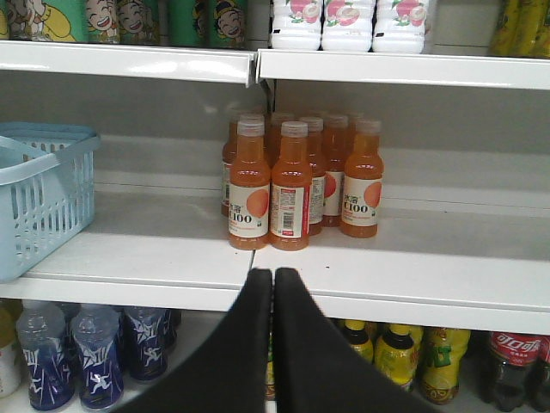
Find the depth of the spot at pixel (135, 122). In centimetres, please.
85.9 centimetres from the camera.

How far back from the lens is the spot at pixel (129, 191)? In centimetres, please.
89.6 centimetres.

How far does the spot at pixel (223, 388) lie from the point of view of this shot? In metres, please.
That's 0.063 metres.

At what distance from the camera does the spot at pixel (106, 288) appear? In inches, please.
22.3 inches, roughly.

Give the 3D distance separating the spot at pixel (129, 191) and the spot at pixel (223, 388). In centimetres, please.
About 88.4 centimetres apart.

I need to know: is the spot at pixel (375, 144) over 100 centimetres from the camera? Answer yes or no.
No

